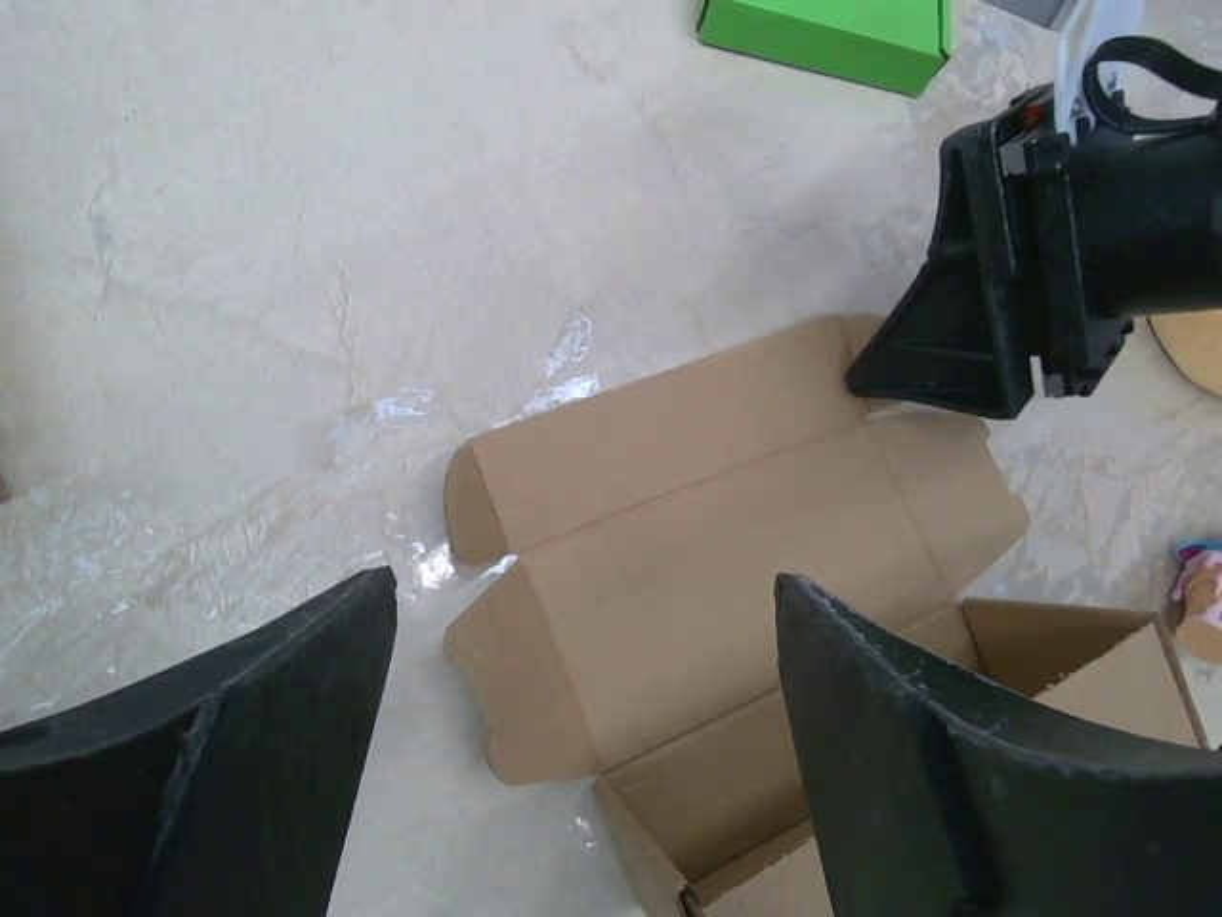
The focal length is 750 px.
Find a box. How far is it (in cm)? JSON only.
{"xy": [875, 42], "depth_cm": 36.5}
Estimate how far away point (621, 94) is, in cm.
35.4
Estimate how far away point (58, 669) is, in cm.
25.2
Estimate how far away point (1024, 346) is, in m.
0.260
